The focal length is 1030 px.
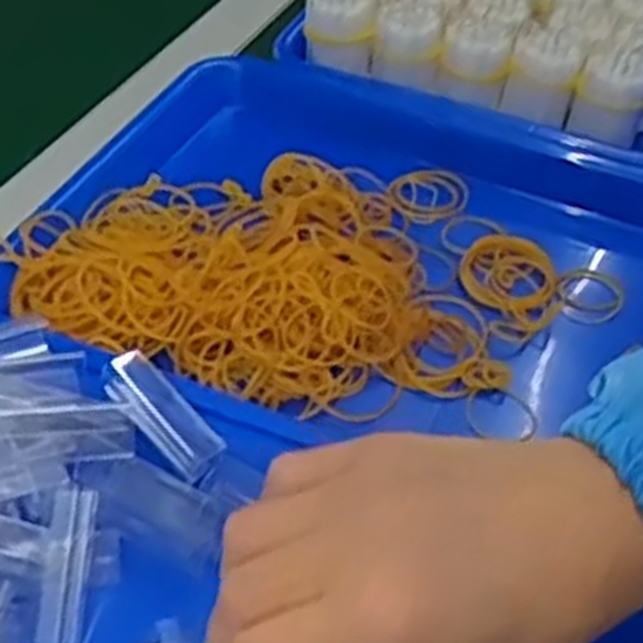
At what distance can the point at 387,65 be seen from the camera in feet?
1.950

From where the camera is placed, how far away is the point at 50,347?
0.420m

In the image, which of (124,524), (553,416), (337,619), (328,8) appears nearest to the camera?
(337,619)

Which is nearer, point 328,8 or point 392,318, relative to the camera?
point 392,318

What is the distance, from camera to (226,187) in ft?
1.768

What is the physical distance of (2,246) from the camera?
461mm

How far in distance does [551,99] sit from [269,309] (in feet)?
0.776

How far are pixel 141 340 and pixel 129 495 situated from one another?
83 mm

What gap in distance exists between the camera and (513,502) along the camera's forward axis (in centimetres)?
29.7

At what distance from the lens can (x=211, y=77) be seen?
1.924 ft

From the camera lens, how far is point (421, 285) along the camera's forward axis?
1.640 feet

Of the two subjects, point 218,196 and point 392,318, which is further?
point 218,196

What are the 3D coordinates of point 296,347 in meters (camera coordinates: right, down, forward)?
(-0.011, 0.011, 0.446)

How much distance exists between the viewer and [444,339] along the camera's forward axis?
0.474 m

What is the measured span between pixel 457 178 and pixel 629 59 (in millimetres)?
112

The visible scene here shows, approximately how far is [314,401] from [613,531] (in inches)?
6.78

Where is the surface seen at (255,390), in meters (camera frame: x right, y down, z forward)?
(-0.028, 0.029, 0.440)

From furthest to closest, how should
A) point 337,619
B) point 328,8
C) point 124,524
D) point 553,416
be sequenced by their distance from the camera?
point 328,8
point 553,416
point 124,524
point 337,619

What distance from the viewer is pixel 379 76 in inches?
23.48

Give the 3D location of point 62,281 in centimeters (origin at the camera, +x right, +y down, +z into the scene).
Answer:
(-11.4, -1.7, 45.8)

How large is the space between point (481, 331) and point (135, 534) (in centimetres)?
18.7

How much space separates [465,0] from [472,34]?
0.099 feet

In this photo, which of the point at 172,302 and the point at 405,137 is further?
the point at 405,137
